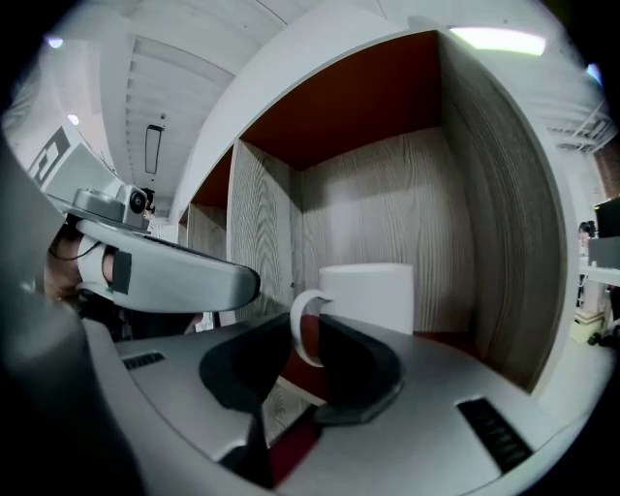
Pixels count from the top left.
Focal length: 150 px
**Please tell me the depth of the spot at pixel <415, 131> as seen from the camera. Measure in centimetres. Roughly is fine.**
About 14cm from the camera.

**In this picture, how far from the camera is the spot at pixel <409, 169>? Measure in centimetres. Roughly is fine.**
The spot at pixel <409, 169> sits about 16cm away.

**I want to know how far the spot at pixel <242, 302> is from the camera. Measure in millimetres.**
The depth is 79mm.

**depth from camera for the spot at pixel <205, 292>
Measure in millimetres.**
It's roughly 65mm from the lens.

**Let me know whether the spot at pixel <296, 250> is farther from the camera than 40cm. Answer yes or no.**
No

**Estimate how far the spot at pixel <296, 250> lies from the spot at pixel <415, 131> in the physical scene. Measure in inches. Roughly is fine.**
Roughly 10in in a straight line.

